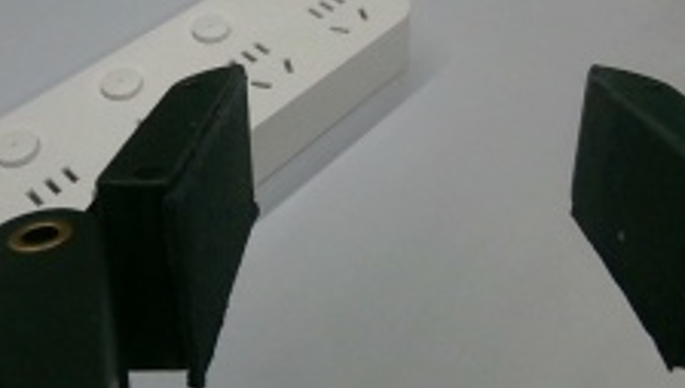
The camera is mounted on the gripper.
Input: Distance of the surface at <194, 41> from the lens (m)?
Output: I'd say 0.262 m.
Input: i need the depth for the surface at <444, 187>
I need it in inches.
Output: Estimated at 10.1 in.
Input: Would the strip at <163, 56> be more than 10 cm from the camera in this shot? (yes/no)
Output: yes
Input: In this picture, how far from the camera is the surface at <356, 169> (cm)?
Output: 26.3 cm, roughly.
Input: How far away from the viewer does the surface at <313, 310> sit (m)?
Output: 0.228 m, roughly.
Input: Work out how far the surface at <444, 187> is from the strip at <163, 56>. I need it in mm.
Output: About 121 mm apart.
